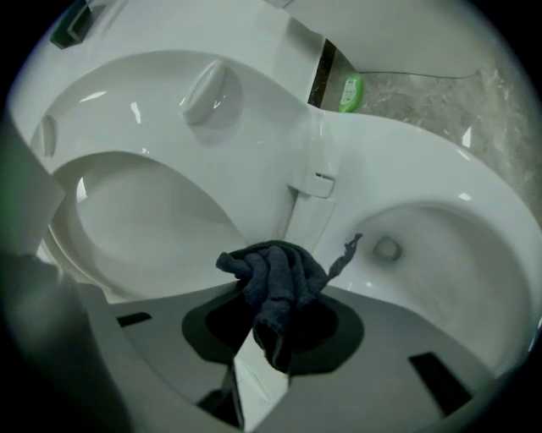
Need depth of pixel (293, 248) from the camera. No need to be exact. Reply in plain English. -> The camera sees pixel (293, 248) at a depth of 11cm.
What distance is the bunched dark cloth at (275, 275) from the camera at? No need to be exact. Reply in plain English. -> The distance between the camera and the bunched dark cloth at (275, 275) comes out to 9cm.
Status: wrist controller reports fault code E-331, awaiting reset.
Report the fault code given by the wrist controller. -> Fault code E-331
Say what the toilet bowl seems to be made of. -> The toilet bowl seems to be made of glazed ceramic.
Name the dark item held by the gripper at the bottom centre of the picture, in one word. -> Cloth
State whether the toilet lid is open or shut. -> The toilet lid is open.
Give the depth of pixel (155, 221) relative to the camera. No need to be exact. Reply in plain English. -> Pixel (155, 221) is at a depth of 12cm.
